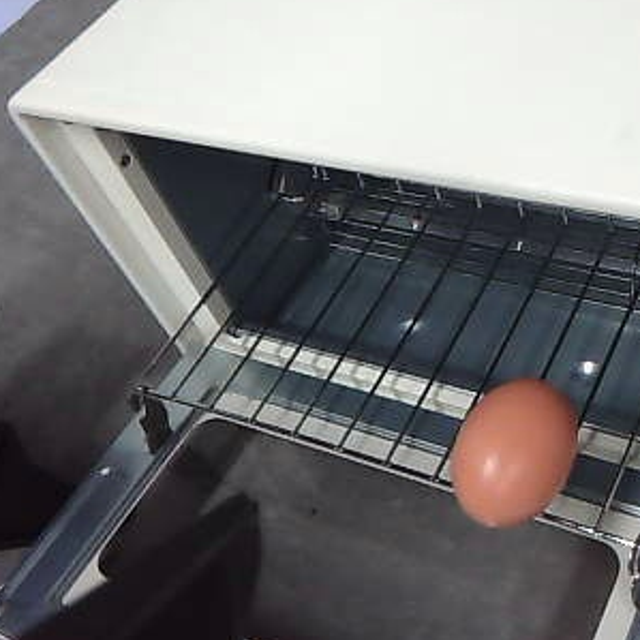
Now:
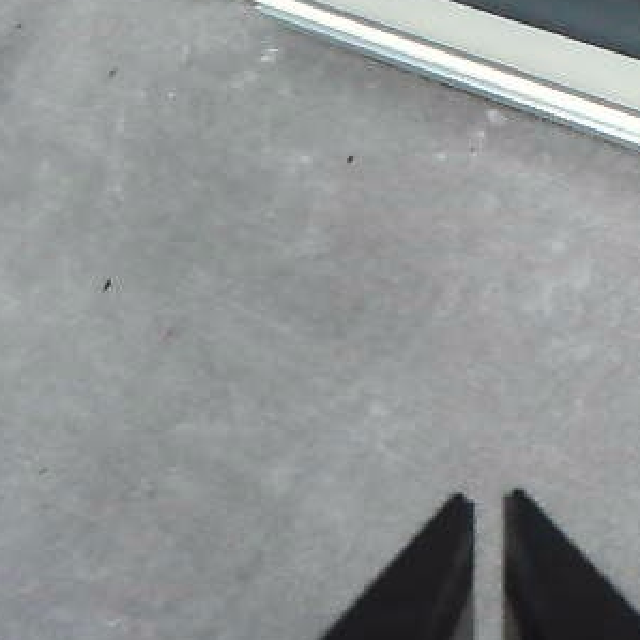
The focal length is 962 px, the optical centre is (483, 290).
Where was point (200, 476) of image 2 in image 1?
out of view
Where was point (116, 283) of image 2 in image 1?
out of view
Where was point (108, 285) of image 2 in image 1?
out of view
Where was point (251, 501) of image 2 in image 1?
out of view
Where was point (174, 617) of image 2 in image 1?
out of view
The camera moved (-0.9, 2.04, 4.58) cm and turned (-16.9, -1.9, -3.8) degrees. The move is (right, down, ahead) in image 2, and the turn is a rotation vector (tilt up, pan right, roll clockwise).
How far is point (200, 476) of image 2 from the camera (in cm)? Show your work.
Same point in image 1: out of view, so can't triangulate
Depth by eye ≈ 38.7 cm
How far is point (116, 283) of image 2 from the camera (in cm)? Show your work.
Same point in image 1: out of view, so can't triangulate
Depth by eye ≈ 43.6 cm
